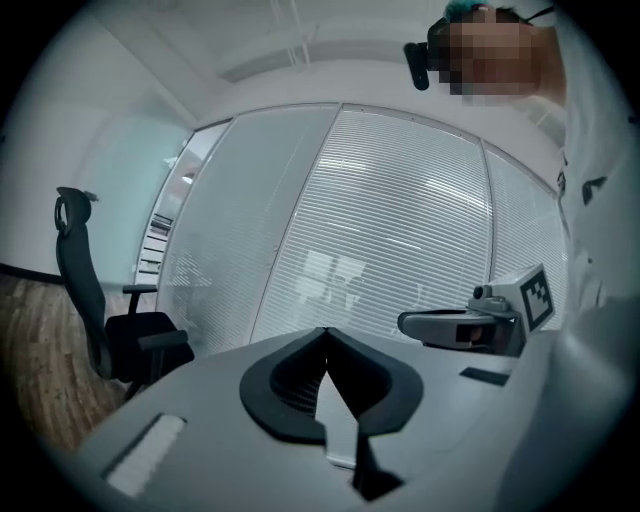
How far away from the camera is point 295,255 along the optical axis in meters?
0.752

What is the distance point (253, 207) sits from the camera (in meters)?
0.874

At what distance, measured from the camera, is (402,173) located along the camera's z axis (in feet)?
2.300

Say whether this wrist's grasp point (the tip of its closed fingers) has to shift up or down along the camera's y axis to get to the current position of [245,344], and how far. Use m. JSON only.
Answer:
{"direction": "down", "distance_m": 0.459}

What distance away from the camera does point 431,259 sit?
601 mm

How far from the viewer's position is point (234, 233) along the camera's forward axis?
2.862 ft

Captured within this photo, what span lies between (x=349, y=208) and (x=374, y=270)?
1.074 feet

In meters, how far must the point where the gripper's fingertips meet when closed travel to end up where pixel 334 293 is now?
0.582

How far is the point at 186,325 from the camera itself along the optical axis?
0.858m

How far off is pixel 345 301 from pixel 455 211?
28.38 inches

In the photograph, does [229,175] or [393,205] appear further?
[229,175]

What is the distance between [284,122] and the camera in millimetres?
984

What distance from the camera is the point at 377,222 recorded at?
68.8 cm

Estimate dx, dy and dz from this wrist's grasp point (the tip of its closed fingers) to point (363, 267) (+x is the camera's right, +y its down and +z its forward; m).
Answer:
(0.184, 0.007, 0.557)

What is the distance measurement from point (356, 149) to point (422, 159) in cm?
39.2

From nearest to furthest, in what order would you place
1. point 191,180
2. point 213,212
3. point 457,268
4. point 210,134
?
1. point 457,268
2. point 213,212
3. point 191,180
4. point 210,134

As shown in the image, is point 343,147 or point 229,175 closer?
point 343,147

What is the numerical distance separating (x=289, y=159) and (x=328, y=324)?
1.002 metres

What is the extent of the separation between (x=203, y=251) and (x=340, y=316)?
1001 millimetres

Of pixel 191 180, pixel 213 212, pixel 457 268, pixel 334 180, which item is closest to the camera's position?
pixel 457 268

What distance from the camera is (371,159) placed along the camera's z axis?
755mm

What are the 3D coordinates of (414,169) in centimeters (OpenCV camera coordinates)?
(51.3, -46.6, 68.9)

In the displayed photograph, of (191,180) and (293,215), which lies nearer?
(293,215)

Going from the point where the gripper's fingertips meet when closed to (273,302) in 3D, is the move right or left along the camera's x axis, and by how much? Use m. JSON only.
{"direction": "left", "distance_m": 0.250}

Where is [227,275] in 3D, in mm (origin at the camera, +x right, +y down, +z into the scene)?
(-568, 130, 831)

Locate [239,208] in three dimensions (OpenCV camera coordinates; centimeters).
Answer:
(-53.4, -30.0, 90.1)

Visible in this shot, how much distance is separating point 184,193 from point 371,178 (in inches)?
64.70
